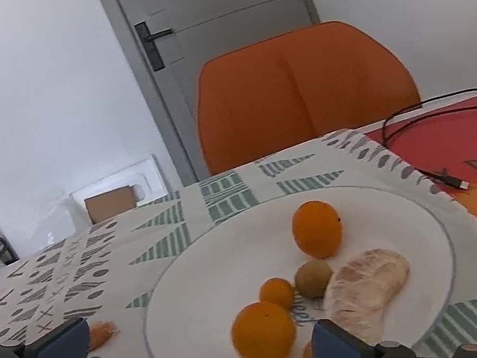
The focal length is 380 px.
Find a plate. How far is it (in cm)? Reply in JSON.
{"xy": [197, 300], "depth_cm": 27.6}
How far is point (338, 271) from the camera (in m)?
0.232
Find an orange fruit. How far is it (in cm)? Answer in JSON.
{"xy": [264, 330], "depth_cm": 20.6}
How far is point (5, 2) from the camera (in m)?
1.365
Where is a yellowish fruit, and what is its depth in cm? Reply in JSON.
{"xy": [312, 277], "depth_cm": 23.8}
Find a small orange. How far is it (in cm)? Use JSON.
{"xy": [276, 291], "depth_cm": 24.1}
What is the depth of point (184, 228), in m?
0.432
